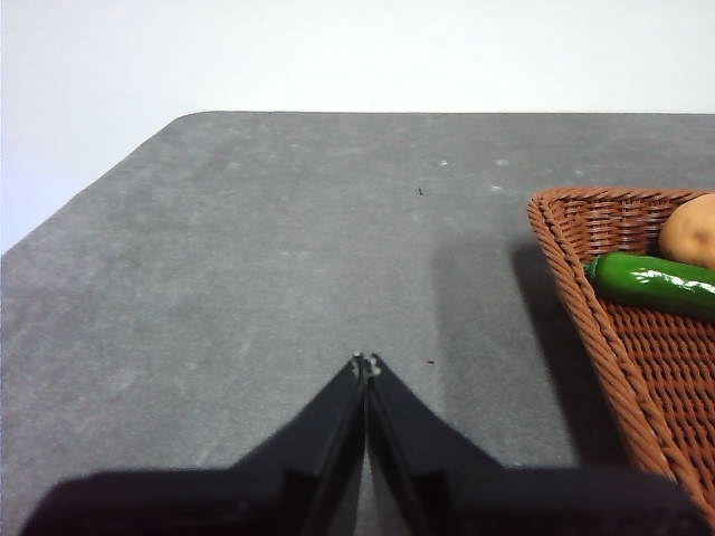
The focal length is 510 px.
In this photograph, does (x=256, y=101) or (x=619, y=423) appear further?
(x=256, y=101)

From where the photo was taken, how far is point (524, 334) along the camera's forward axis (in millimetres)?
325

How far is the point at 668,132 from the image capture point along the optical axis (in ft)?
2.133

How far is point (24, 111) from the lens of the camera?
737 mm

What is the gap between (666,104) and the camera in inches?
28.47

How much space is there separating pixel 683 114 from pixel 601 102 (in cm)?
11.3

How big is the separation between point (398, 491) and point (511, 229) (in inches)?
15.12

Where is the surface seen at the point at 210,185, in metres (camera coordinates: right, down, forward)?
(-0.160, -0.086, 0.523)

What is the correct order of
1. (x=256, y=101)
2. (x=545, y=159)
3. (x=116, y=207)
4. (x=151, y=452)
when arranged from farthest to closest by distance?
1. (x=256, y=101)
2. (x=545, y=159)
3. (x=116, y=207)
4. (x=151, y=452)

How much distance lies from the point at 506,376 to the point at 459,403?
3.6 centimetres

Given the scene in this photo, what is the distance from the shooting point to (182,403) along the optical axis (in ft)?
0.914

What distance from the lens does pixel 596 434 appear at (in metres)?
0.258

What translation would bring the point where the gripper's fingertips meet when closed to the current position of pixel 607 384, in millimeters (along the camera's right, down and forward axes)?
(99, 21, 76)

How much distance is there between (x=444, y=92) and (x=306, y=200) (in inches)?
13.52

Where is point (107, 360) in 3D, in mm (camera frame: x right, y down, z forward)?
(-156, 55, 308)

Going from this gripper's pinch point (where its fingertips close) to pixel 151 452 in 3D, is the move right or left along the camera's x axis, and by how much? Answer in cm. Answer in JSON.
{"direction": "left", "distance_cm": 10.6}

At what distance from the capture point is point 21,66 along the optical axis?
705mm

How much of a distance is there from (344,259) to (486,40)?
453 millimetres

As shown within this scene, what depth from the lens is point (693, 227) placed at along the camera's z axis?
31.6cm

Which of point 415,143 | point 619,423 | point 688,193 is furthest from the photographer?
point 415,143

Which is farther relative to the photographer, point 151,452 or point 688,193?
point 688,193

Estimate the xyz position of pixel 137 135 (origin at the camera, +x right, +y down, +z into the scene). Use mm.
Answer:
(-341, -200, 764)

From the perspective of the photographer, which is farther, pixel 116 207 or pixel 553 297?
pixel 116 207

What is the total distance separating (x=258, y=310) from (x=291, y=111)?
18.93 inches

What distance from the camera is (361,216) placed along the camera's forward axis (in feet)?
1.525

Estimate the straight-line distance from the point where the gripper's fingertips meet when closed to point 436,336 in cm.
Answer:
19.7

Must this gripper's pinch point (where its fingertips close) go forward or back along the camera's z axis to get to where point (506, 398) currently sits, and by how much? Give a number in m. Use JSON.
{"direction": "forward", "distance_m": 0.147}
